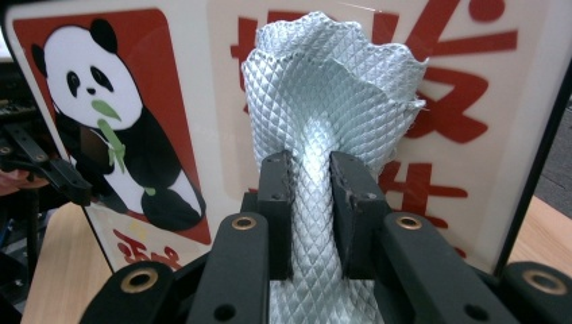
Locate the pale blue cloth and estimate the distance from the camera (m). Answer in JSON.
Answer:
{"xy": [324, 115], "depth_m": 0.100}

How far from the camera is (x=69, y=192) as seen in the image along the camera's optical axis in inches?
9.13

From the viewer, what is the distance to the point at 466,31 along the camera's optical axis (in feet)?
0.289

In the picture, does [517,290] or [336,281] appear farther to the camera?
[336,281]

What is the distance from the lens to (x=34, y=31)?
0.182m

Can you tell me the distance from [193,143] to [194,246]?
83 mm

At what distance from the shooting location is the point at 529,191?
0.099 m

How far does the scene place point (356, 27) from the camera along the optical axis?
3.31 inches

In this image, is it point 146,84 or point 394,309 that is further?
point 146,84

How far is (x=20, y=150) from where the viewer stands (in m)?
0.241

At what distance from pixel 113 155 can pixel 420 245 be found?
8.07 inches

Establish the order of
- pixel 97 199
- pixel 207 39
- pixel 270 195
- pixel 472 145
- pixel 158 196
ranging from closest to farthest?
pixel 270 195
pixel 472 145
pixel 207 39
pixel 158 196
pixel 97 199

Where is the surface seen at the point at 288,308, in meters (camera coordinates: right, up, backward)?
(0.001, -0.039, -0.079)

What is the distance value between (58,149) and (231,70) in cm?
19.6

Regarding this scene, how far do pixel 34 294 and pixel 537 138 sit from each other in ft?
1.713

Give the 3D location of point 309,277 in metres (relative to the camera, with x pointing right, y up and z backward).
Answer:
(0.007, -0.031, -0.080)

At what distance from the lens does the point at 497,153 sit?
9.8 centimetres

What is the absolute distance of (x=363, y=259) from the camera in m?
0.077
